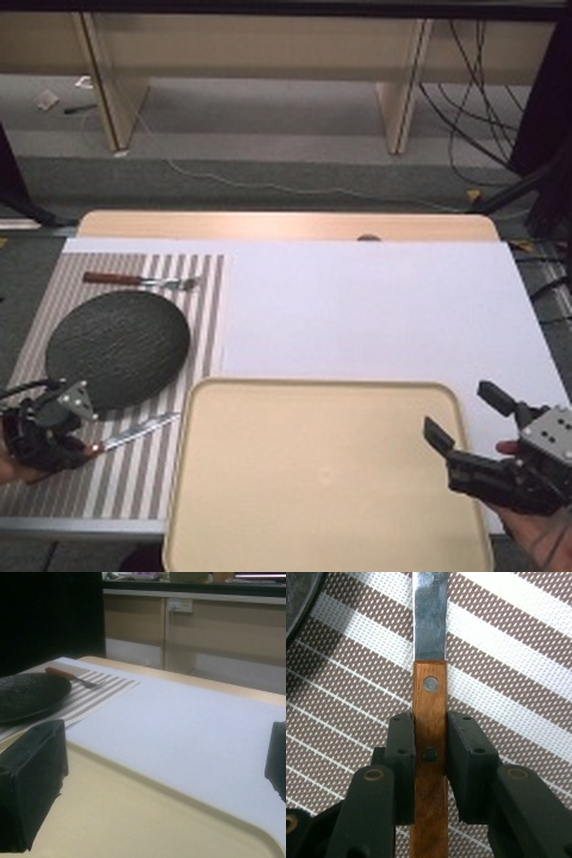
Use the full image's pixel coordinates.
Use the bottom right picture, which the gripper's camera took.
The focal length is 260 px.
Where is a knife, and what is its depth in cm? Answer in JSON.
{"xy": [430, 738], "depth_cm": 9.4}
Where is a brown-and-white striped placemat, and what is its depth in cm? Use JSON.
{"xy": [538, 673], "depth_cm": 11.3}
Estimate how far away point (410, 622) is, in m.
0.114
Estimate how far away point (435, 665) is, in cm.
9.3
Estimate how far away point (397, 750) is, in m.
0.072
